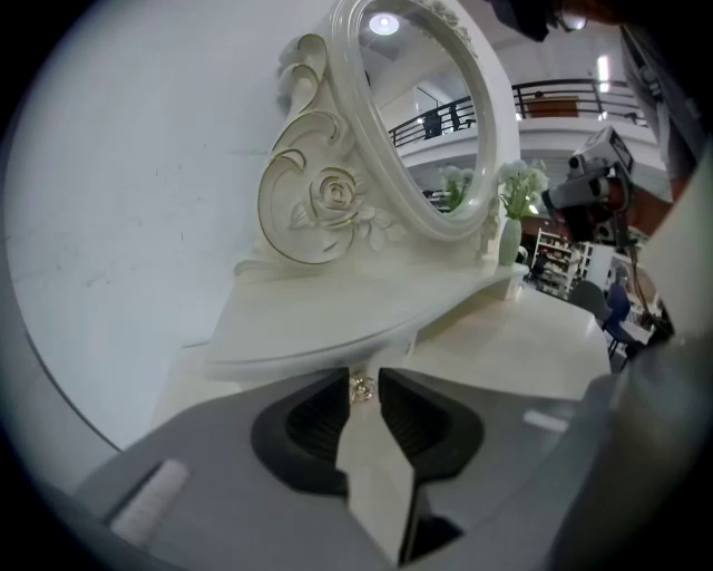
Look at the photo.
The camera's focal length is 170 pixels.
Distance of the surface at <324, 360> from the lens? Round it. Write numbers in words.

Nine centimetres.

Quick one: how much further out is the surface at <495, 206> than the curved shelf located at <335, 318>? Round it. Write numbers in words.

Twenty-five centimetres.

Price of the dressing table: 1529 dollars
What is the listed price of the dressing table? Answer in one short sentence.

The dressing table is listed at 1529 dollars.

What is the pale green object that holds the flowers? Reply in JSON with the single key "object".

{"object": "vase"}

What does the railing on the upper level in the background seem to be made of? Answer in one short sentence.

The railing seems to be made of metal.

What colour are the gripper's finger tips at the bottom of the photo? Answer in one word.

Black

